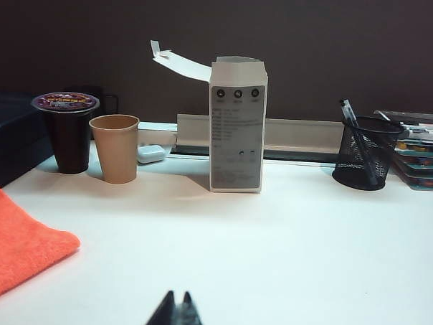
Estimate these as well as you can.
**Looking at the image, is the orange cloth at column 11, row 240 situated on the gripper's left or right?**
left

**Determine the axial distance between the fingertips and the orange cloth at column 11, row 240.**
around 20.9cm

